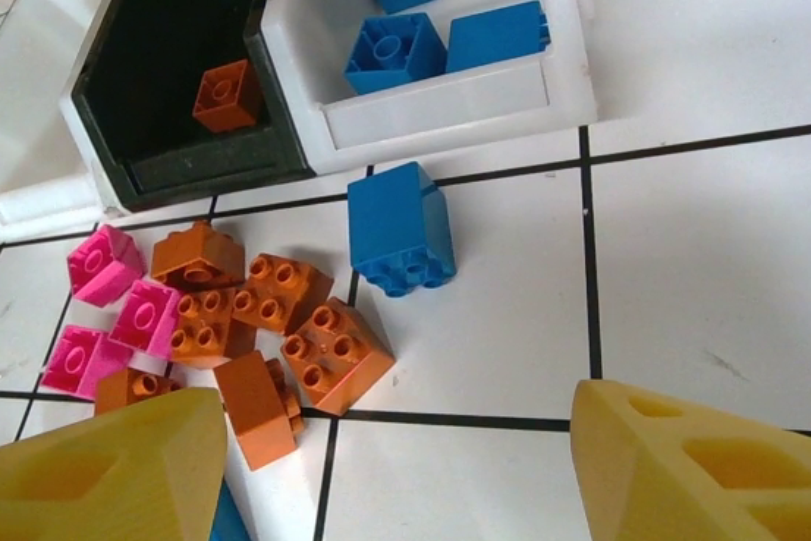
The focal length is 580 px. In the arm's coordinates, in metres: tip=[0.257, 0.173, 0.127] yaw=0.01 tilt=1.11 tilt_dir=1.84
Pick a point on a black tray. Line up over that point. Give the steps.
Black tray: at (170, 6)
Where the gripper would land: (567, 494)
Error right in the image ≈ -0.174 m
Error up in the image ≈ 0.269 m
Image right, in the arm's axes = (cos(yaw), sin(yaw)) = (cos(0.01), sin(0.01)) = (1.000, 0.010)
Image up, in the arm's axes = (-sin(yaw), cos(yaw)) = (-0.010, 1.000)
Move = error right × image right + error up × image up = -0.174 × (1.000, 0.010) + 0.269 × (-0.010, 1.000) = (-0.177, 0.267) m
Goal = tip + move = (0.257, 0.173) + (-0.177, 0.267) = (0.080, 0.440) m
Distance to move = √((-0.177)² + 0.267²) = 0.320 m
Lined up before the move (within 0.02 m)? 0.320 ≥ 0.02, so no
